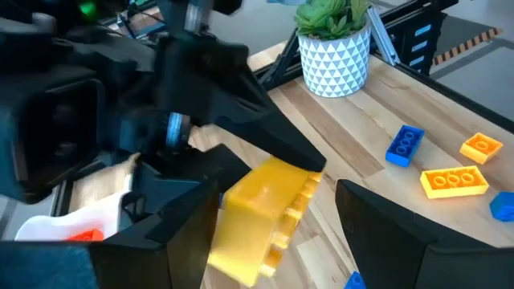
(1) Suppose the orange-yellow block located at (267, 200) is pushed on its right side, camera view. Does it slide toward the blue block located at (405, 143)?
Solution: no
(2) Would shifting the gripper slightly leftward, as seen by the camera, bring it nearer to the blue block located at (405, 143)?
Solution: no
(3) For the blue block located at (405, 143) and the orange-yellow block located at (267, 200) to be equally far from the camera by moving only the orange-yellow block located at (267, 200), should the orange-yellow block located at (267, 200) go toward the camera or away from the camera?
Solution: away from the camera
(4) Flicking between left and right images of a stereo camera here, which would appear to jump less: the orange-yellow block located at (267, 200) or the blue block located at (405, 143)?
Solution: the blue block
